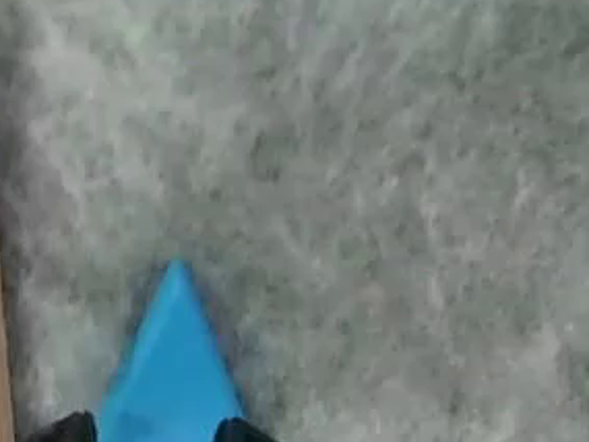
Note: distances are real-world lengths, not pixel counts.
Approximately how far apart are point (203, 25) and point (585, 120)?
5.2 cm

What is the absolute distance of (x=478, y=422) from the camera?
142mm

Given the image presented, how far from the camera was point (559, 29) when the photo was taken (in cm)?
12.8

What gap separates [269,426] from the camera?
0.14 metres

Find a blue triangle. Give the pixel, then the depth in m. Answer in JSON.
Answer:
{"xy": [162, 395], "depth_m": 0.130}

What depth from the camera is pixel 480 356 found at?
139mm

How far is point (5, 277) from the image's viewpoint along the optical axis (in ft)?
0.42

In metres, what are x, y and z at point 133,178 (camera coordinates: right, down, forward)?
(-0.022, -0.006, 0.126)

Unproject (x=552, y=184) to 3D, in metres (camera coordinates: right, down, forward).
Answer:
(0.035, -0.005, 0.133)

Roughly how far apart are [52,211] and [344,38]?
0.148 ft

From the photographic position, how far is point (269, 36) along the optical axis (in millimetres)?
123

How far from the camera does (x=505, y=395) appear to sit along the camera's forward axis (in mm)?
142

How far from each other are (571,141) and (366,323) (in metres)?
0.04

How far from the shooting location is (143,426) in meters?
0.13
